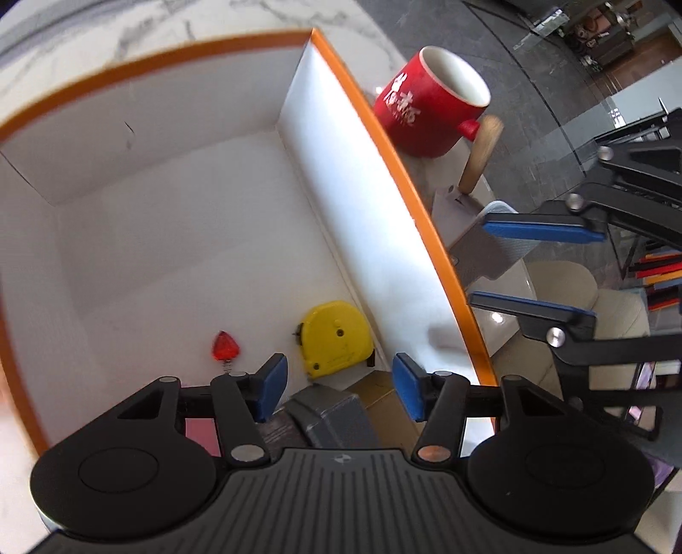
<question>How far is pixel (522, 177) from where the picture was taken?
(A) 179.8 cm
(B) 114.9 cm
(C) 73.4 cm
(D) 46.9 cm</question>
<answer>(B)</answer>
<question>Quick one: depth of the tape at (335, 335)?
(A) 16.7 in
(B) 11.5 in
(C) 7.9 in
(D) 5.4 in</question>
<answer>(C)</answer>
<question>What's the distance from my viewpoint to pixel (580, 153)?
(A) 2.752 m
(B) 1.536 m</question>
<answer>(B)</answer>
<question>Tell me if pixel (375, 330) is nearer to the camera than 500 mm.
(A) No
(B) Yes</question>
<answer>(B)</answer>
